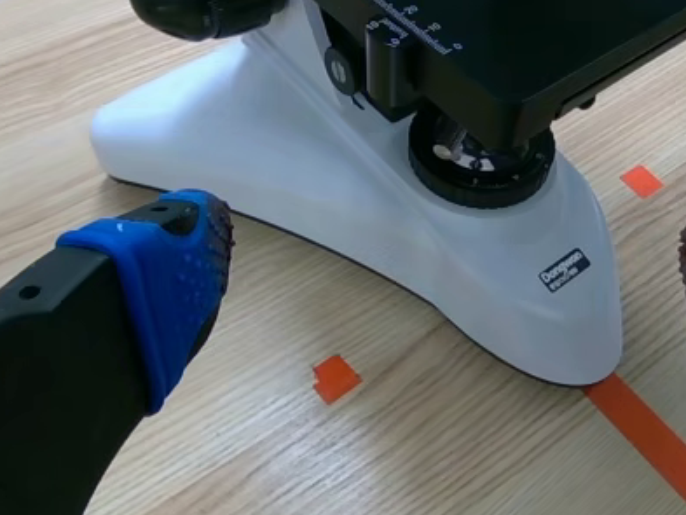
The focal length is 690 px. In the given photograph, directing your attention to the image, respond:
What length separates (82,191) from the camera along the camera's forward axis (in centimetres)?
40.3

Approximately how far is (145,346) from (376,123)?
22.4cm

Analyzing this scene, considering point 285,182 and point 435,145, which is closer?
point 435,145

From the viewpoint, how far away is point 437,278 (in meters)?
0.303

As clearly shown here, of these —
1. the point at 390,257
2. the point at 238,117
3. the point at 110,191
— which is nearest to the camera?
the point at 390,257

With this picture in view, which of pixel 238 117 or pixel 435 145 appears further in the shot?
pixel 238 117

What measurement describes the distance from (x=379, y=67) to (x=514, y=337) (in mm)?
148

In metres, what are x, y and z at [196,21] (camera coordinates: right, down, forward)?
(-0.060, -0.097, 0.285)

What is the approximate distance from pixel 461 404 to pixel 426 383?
0.019 meters

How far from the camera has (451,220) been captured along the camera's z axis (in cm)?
29.1

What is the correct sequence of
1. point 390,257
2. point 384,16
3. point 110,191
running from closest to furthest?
1. point 384,16
2. point 390,257
3. point 110,191

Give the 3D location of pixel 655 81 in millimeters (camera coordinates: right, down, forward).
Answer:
(210, -119, 440)

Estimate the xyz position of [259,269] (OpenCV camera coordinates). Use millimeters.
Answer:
(-43, 6, 364)

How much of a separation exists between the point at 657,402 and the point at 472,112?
202 millimetres

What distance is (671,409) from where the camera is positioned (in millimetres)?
309

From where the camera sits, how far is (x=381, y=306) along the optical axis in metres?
0.348

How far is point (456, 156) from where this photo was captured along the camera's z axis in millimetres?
284

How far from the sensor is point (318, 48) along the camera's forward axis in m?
0.292

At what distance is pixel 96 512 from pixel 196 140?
6.97 inches

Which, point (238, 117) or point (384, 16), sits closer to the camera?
point (384, 16)

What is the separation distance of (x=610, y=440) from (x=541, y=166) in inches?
5.02

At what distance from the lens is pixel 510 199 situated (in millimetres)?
287

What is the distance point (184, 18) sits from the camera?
284 millimetres
